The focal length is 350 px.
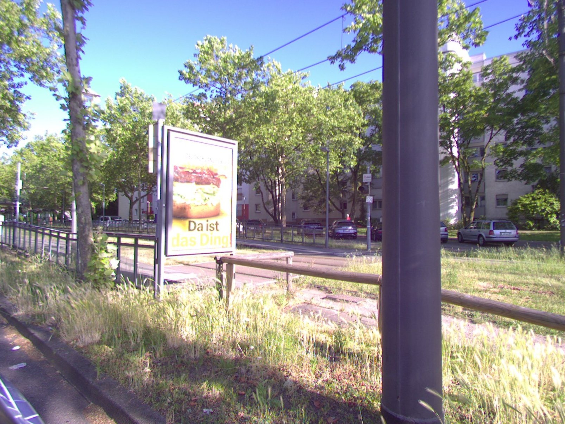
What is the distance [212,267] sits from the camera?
10105 mm

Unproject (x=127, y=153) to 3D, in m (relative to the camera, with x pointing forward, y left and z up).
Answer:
(33.36, 14.73, 5.40)

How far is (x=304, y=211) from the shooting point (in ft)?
174

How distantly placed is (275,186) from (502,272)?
3767cm

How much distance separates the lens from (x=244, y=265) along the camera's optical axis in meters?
10.8

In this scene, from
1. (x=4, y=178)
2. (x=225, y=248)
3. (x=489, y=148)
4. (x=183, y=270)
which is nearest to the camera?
(x=225, y=248)

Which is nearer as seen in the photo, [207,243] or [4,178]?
[207,243]

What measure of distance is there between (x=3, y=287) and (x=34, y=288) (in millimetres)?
507

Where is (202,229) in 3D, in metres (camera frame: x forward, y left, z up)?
(5.78, 1.32, -0.28)

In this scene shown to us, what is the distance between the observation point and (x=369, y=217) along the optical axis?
153ft

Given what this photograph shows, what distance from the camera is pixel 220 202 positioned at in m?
6.09

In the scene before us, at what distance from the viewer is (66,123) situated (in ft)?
17.3

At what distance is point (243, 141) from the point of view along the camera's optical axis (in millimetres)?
26403

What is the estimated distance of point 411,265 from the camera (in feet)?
34.0

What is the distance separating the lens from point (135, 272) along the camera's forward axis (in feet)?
29.2

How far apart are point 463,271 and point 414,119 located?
838 centimetres

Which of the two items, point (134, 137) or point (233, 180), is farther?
point (134, 137)

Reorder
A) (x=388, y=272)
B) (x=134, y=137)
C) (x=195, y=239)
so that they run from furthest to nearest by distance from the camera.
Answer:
(x=134, y=137) → (x=388, y=272) → (x=195, y=239)

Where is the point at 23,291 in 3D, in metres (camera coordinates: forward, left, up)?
(6.62, 4.88, -1.45)

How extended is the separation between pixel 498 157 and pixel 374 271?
29.8 m

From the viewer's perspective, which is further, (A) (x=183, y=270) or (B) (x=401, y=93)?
(A) (x=183, y=270)

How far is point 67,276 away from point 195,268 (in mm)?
3220

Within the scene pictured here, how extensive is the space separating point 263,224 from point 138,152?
17500 millimetres
